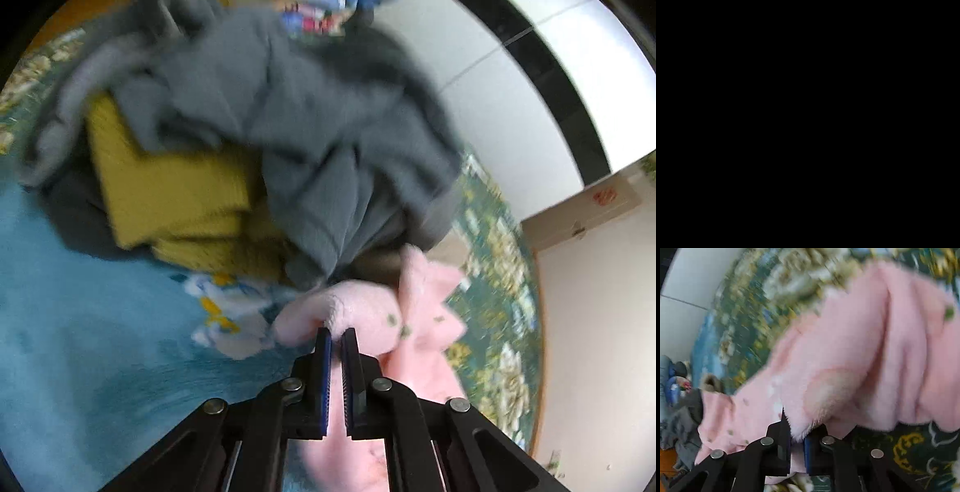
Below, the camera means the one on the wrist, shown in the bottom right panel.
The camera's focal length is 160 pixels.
Input: Estimate the depth separation of the spot at pixel (x=700, y=319) relative to the dark green floral bedspread near (x=820, y=254).
Output: approx. 1032 millimetres
Input: The spot at pixel (x=667, y=291) is further than the spot at pixel (x=661, y=404) by how much?
Output: approx. 187 millimetres
Input: How far does the camera sit from the spot at pixel (x=732, y=253)?
Output: approx. 1074 millimetres
